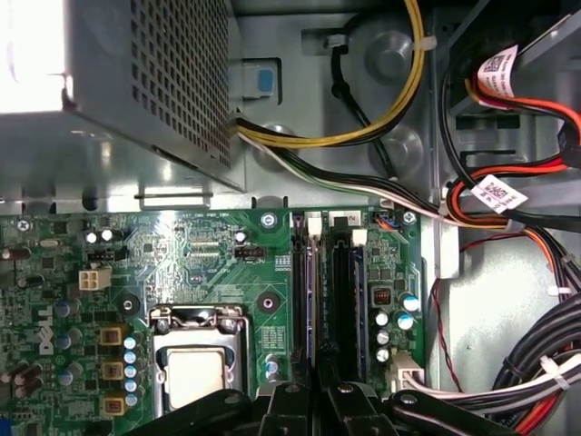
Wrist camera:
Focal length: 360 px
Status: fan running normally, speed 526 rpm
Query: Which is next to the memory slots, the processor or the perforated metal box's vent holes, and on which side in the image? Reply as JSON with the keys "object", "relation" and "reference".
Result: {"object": "processor", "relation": "to the left of", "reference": "memory slots"}
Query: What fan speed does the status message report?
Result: The reported fan speed is 526 rpm.
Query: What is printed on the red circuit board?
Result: The circuit board is green, not red, and it has DELL printed on it.
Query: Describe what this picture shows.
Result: It shows the inside of a desktop computer, with a motherboard, a metal power supply box and bundles of cables, and a dark gripper at the bottom edge.
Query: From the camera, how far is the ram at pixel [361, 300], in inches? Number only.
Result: 6.4
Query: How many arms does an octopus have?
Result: An octopus has eight arms.
